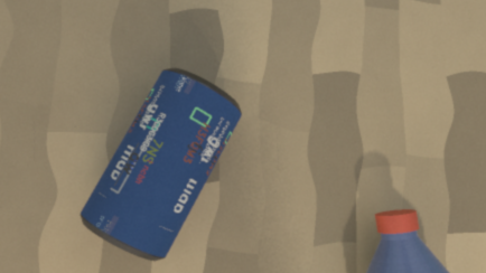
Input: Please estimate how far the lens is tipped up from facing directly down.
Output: About 11 deg.
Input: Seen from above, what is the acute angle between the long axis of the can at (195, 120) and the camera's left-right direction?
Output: About 62 deg.
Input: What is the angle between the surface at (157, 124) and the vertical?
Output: About 62 deg.
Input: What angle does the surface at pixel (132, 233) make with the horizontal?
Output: About 9 deg.
